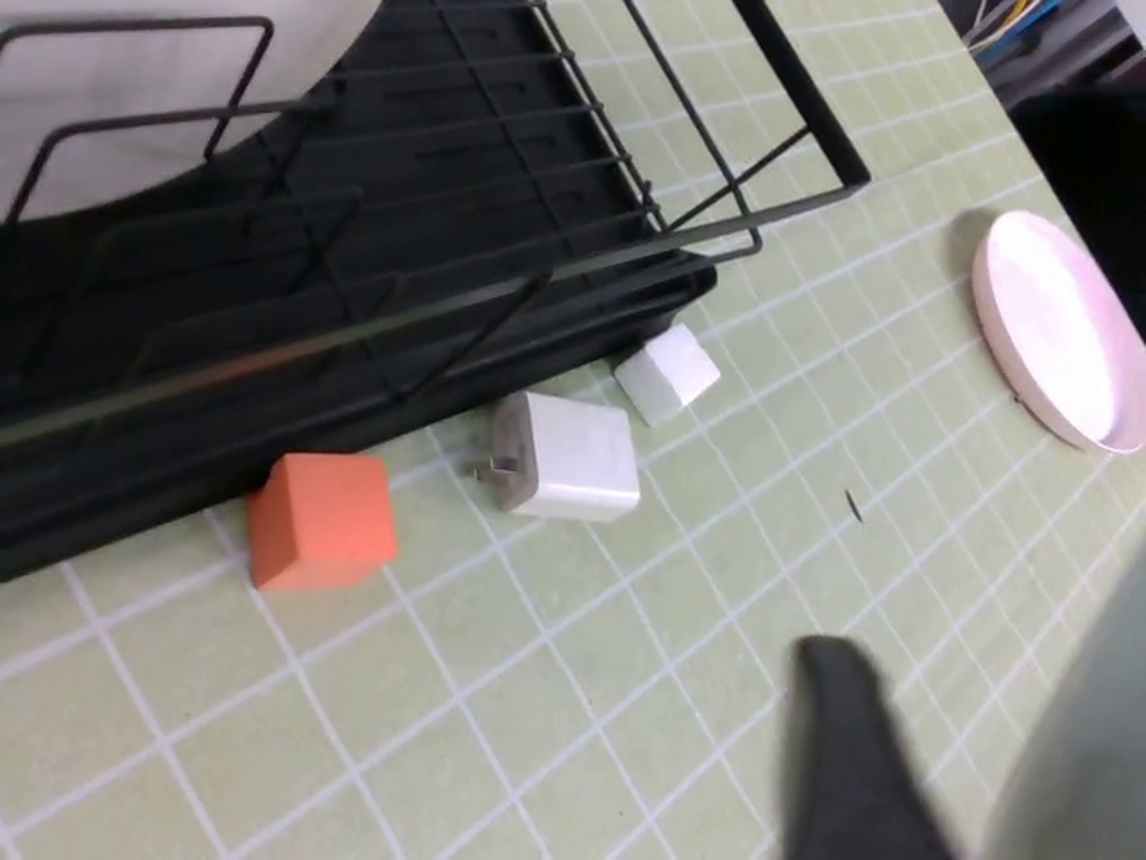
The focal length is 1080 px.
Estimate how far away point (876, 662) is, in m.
0.532
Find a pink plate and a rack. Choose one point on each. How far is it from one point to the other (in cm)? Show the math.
Pink plate: at (1059, 323), depth ~ 81.2 cm
Rack: at (359, 214), depth ~ 44.5 cm
Offset in the image plane ~ 45.2 cm
Depth offset = 81.2 - 44.5 = 36.7 cm
Straight-line distance = sqrt(offset in the image plane**2 + depth offset**2) = sqrt(45.2**2 + 36.7**2) = 58.2 cm
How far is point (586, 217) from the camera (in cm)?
51.4
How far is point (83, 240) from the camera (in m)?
0.365
